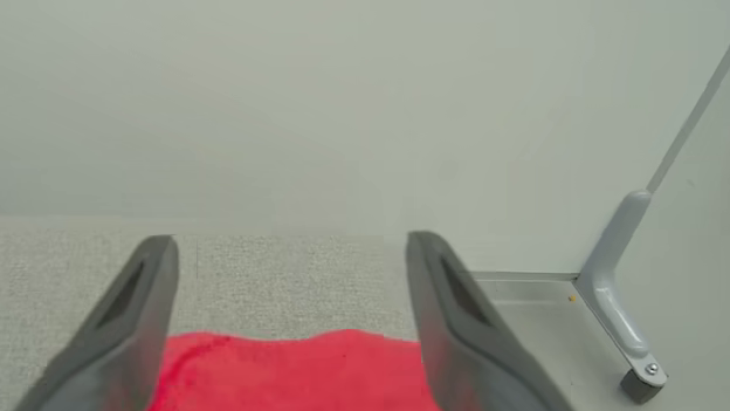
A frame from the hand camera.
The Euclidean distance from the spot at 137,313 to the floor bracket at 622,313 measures 102.5 centimeters.
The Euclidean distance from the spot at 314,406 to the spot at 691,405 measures 98.3 centimeters.
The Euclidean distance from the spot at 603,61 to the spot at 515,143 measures 13.7 centimeters.
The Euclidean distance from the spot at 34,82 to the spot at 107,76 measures 7.7 centimeters.
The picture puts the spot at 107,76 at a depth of 58.2 centimeters.
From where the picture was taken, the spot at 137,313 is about 8.6 centimeters away.
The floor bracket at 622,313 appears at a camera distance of 99.7 centimeters.
